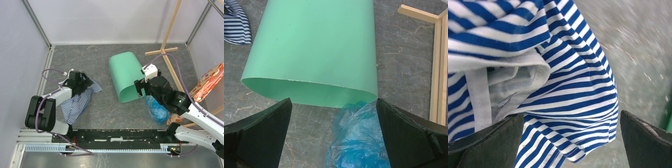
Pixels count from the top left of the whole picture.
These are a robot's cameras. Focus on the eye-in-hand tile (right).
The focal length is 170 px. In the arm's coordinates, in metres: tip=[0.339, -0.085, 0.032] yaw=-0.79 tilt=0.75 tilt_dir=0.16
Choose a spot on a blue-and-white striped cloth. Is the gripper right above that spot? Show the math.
Blue-and-white striped cloth: at (568, 77)
Going straight down, the gripper lands at: (564, 110)
Error right in the image ≈ 0.008 m
Error up in the image ≈ 0.030 m
Image right, in the arm's axes = (cos(yaw), sin(yaw)) = (cos(-0.79), sin(-0.79)) = (0.704, -0.710)
Image up, in the arm's axes = (-sin(yaw), cos(yaw)) = (0.710, 0.704)
Move = error right × image right + error up × image up = 0.008 × (0.704, -0.710) + 0.030 × (0.710, 0.704) = (0.027, 0.015) m
New position = tip + move = (0.339, -0.085) + (0.027, 0.015) = (0.366, -0.070) m
Length of the move = √(0.027² + 0.015²) = 0.031 m
Lined up (within 0.02 m)? 0.031 ≥ 0.02, so no
